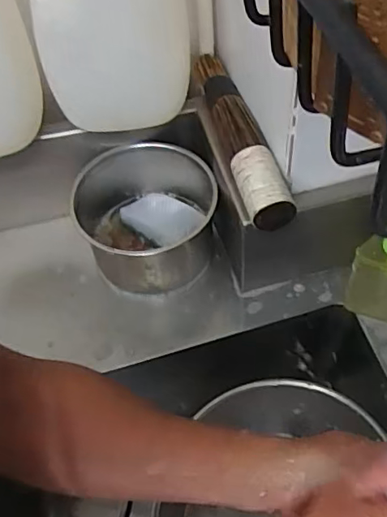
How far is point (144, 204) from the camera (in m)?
0.656
